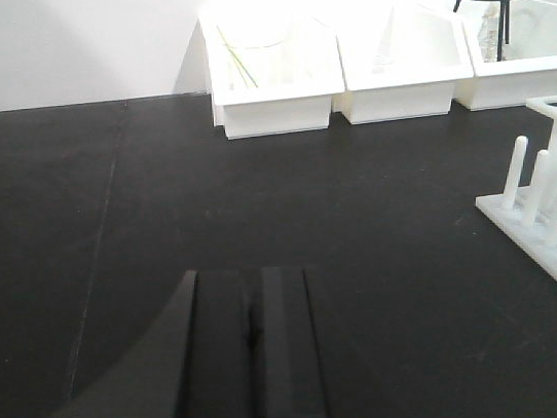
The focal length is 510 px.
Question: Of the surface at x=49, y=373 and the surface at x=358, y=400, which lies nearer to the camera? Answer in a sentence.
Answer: Comparing how far the surface at x=49, y=373 and the surface at x=358, y=400 are from the camera, the nearer is the surface at x=358, y=400.

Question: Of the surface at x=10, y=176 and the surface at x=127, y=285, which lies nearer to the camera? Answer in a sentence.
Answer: Comparing how far the surface at x=10, y=176 and the surface at x=127, y=285 are from the camera, the nearer is the surface at x=127, y=285.

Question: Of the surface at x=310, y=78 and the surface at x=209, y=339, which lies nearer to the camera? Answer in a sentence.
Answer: Comparing how far the surface at x=310, y=78 and the surface at x=209, y=339 are from the camera, the nearer is the surface at x=209, y=339.

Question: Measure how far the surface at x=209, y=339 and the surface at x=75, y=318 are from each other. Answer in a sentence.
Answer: The distance from the surface at x=209, y=339 to the surface at x=75, y=318 is 30.4 centimeters.

